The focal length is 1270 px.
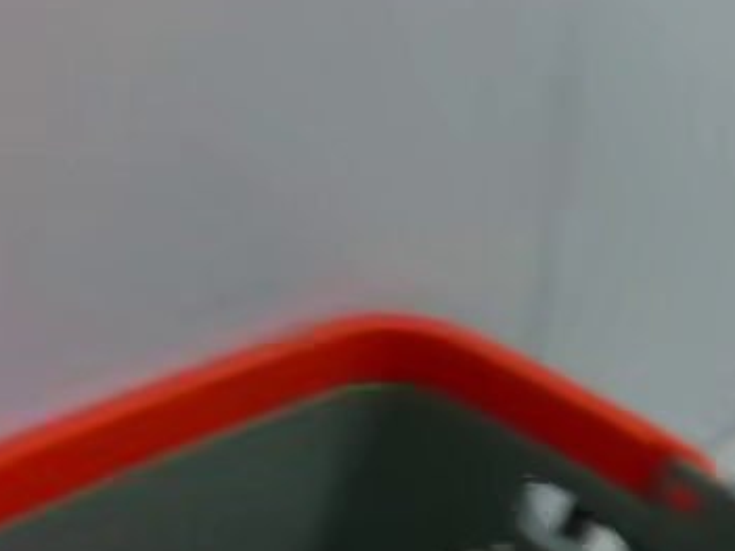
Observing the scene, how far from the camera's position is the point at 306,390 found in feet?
1.430

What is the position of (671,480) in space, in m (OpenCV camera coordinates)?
(0.095, 0.064, 0.393)

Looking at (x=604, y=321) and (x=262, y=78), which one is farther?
(x=604, y=321)

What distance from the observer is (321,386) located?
43.9 centimetres

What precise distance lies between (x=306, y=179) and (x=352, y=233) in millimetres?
33

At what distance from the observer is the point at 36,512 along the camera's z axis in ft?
1.249

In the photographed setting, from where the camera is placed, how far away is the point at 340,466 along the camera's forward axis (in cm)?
46.0

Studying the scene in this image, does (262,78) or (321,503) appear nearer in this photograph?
(262,78)

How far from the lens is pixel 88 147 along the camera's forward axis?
35.2cm

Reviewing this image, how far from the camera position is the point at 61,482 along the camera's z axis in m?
0.382

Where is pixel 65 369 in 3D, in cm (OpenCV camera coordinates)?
(-8.8, 2.8, 37.8)

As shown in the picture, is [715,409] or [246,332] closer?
[246,332]

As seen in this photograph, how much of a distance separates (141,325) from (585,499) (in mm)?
155

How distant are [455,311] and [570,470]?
94 mm

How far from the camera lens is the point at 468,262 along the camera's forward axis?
0.486 meters

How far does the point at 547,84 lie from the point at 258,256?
13.7cm

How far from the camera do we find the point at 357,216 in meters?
0.434

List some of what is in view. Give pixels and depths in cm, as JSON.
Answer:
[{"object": "pale grey wall", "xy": [156, 80], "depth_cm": 35.7}]
